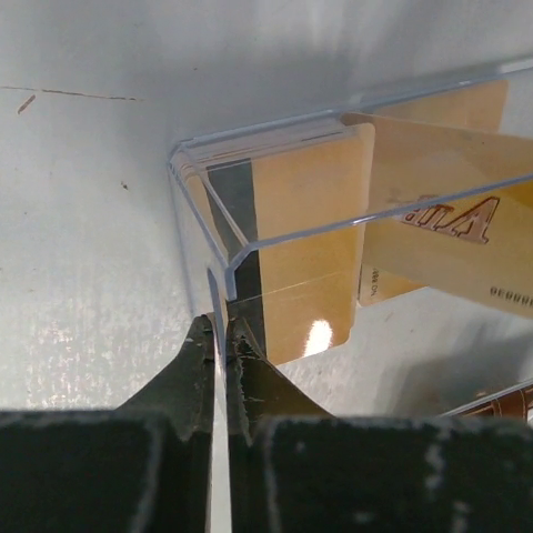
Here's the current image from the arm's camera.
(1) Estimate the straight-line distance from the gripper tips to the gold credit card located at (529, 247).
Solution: 9.4 centimeters
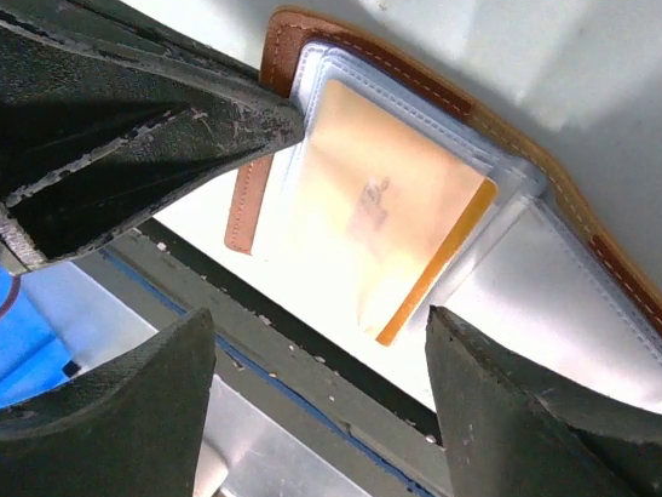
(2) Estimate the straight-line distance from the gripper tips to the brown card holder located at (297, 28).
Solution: 7.9 centimeters
